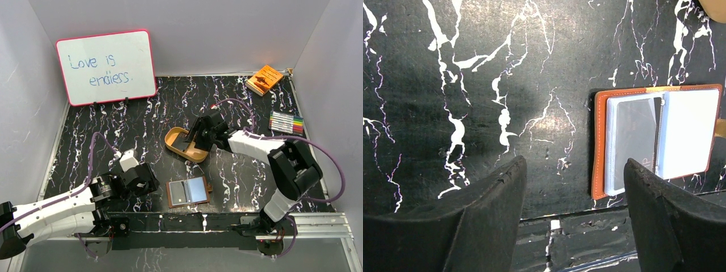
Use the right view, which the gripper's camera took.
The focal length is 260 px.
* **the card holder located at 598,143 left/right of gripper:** right
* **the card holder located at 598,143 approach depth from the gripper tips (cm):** 5.6
